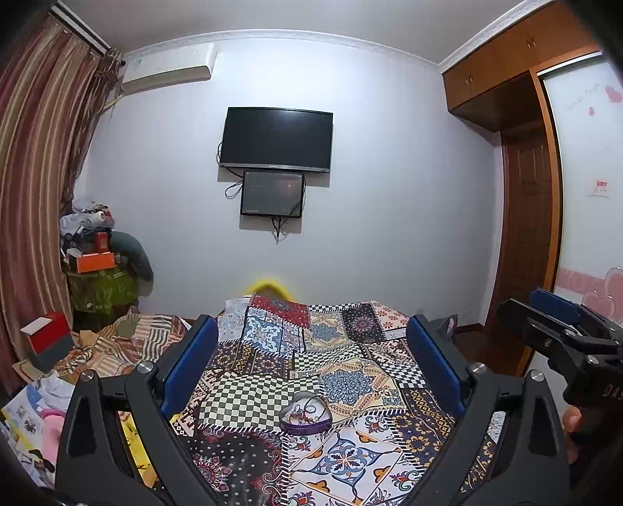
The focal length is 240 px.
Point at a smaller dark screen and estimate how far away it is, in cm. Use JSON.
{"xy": [272, 193], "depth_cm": 147.3}
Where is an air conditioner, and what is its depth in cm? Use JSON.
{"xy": [166, 69], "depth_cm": 115.9}
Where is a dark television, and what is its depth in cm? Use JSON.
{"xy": [276, 141], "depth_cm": 142.4}
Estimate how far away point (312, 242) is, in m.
1.622
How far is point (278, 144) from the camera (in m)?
1.429
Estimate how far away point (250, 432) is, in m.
0.339
